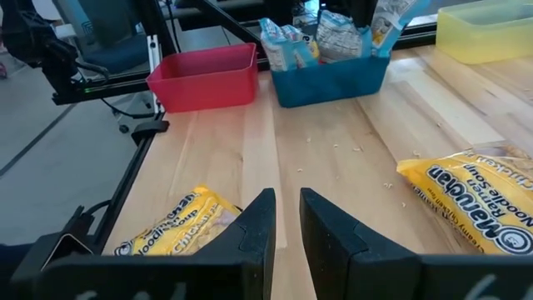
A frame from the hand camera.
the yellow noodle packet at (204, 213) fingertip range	0.17 meters.
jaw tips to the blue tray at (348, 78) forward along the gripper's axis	0.35 meters.
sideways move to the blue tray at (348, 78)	0.12 meters right.
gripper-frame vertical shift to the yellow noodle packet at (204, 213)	0.09 meters down.
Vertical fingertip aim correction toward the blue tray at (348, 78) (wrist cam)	Up.
